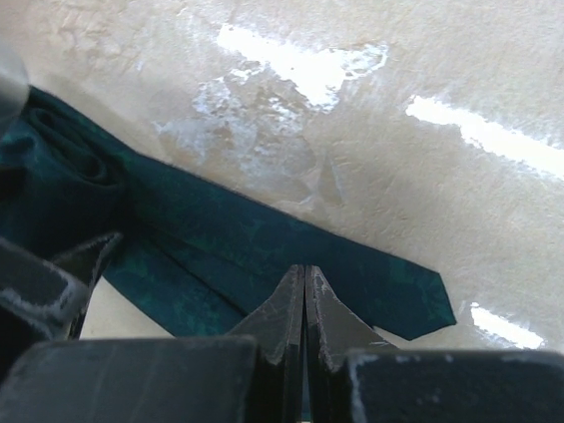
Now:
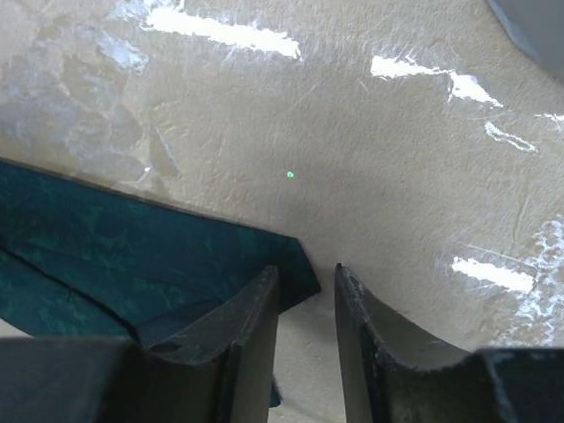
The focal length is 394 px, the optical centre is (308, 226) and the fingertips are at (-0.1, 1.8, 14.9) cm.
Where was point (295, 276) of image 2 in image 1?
[434, 307]
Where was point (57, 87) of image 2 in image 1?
[245, 111]
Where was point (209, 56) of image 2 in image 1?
[397, 109]
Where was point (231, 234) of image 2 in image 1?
[382, 262]
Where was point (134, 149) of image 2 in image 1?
[304, 174]
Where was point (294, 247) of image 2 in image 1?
[438, 283]
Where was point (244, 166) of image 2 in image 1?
[406, 206]
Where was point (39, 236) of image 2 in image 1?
[198, 239]
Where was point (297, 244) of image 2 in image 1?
[441, 281]
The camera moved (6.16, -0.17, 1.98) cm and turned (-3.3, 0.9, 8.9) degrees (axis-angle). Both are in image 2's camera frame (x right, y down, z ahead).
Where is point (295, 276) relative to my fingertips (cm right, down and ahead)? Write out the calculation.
Match in image 1: (434, 307)
Lens distortion: small
With the camera's turn undone = (434, 307) rotated by (3.3, -0.9, -8.9) degrees = (435, 264)
Shift in x = 435 − 295 = 140 px
Pixels from centre = 435 − 308 = 127 px
Depth = (focal length × move right − pixels from centre × move ahead) ÷ shift = (394 × 6.16 − 127 × 1.98) ÷ 140 = (2427.04 − 251.46) ÷ 140 = 2175.58 ÷ 140 = 15.5 cm
Right of the camera = (x − centre x) × depth ÷ focal length = (295 − 308) × 15.5 ÷ 394 = -0.5 cm
Down from the camera = (y − centre y) × depth ÷ focal length = (276 − 226) × 15.5 ÷ 394 = 2.0 cm
From the fingertips = (right, down, depth) − fingertips = (-0.5, 2.0, 15.5) − (-0.1, 1.8, 14.9) = (-0.4, 0.2, 0.6) cm
Between the fingers? yes
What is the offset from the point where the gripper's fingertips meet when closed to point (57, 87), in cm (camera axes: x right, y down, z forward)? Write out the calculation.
Match in image 1: (245, 111)
Lens distortion: small
With the camera's turn undone = (245, 111) rotated by (3.3, -0.9, -8.9) degrees = (218, 98)
Shift in x = 218 − 57 = 161 px
Pixels from centre = 218 − 308 = -90 px
Depth = (focal length × move right − pixels from centre × move ahead) ÷ shift = (394 × 6.16 − (-90) × 1.98) ÷ 161 = (2427.04 − (-178.2)) ÷ 161 = 2605.24 ÷ 161 = 16.2 cm
Right of the camera ≈ -10.5 cm
Down from the camera ≈ -5.8 cm
From the fingertips = (right, down, depth) − fingertips = (-10.5, -5.8, 16.2) − (-0.1, 1.8, 14.9) = (-10.4, -7.6, 1.3) cm
Between the fingers? no
